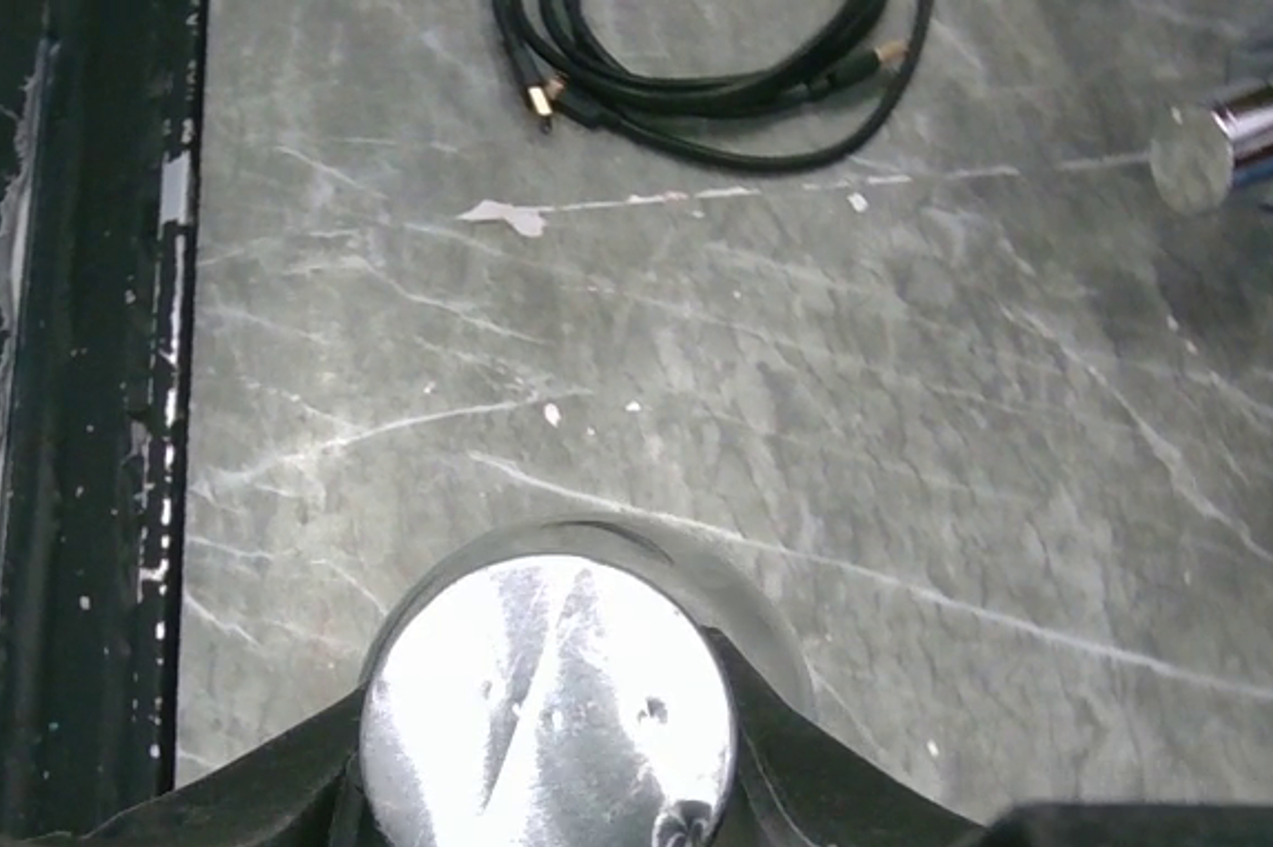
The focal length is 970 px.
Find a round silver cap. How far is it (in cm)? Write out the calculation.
Pixel: (546, 715)
Opposite edges: (380, 829), (716, 661)
Size in pixels = √((716 − 380)² + (829 − 661)²) = 376 px
Physical size ≈ 3.3 cm
Depth = focal length × physical size / size in pixels = 970 × 3.3 / 376 = 8.5 cm
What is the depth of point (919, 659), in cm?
32.0
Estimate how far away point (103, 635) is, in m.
0.33
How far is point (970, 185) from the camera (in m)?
0.36
